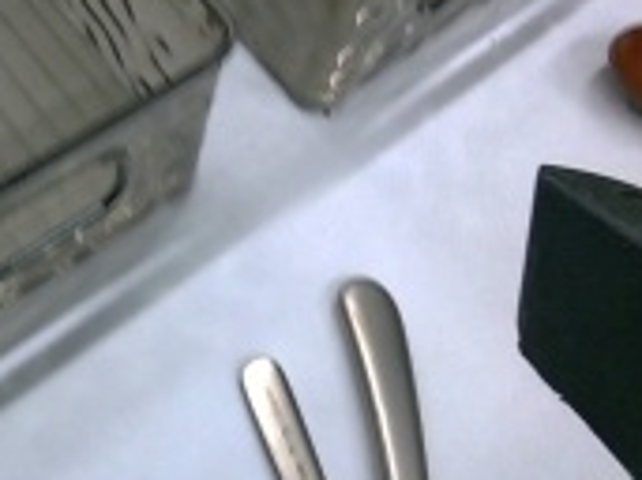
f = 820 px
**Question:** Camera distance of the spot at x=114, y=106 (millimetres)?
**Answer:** 254 mm

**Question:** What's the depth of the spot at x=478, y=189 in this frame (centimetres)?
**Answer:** 27.6 cm

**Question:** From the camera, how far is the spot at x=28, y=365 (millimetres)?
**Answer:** 222 mm

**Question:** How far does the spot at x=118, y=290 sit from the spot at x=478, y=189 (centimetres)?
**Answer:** 12.1 cm

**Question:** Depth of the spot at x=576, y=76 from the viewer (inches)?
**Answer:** 11.9 in

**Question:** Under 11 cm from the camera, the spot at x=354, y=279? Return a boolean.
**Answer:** False

